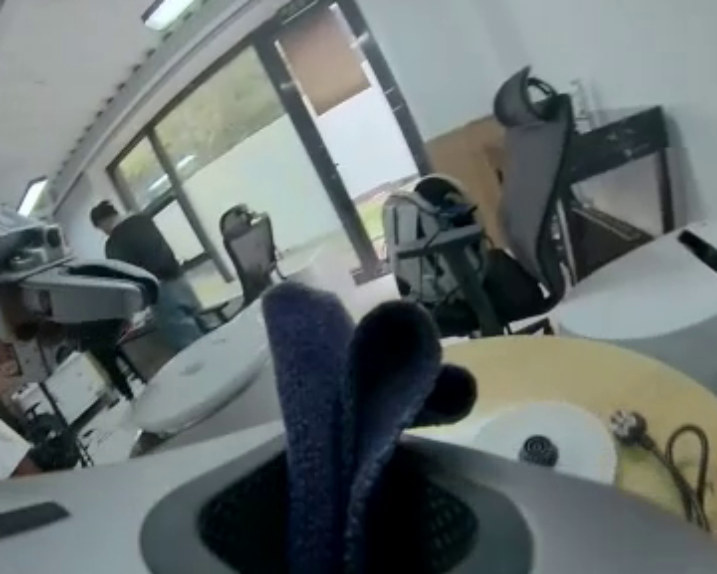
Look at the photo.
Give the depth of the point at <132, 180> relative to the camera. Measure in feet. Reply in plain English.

Its depth is about 10.1 feet.

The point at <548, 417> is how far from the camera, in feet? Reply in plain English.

0.9 feet from the camera.

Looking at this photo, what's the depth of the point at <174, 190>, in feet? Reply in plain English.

Somewhere near 9.9 feet.

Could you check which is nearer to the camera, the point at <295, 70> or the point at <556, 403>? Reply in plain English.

Going with the point at <556, 403>.

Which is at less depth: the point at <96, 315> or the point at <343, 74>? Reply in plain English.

I'd say the point at <96, 315>.

